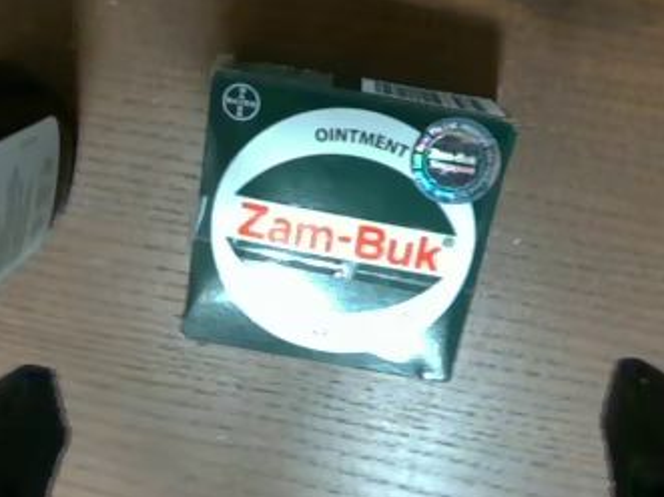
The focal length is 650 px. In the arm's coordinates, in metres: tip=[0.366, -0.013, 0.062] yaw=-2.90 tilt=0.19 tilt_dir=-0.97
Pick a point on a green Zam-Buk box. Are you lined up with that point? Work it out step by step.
Green Zam-Buk box: at (356, 165)
Where the gripper would land: (328, 265)
Error right in the image: about 0.006 m
Error up in the image: about 0.022 m
Image right, in the arm's axes = (cos(yaw), sin(yaw)) = (cos(-2.90), sin(-2.90)) = (-0.971, -0.239)
Image up, in the arm's axes = (-sin(yaw), cos(yaw)) = (0.239, -0.971)
Move = error right * image right + error up * image up = 0.006 * (-0.971, -0.239) + 0.022 * (0.239, -0.971) = (-0.001, -0.023) m
New position = tip + move = (0.366, -0.013) + (-0.001, -0.023) = (0.365, -0.036) m
Distance to move = sqrt((-0.001)^2 + (-0.023)^2) = 0.023 m
Lined up (within 0.02 m)? 0.023 >= 0.02, so no
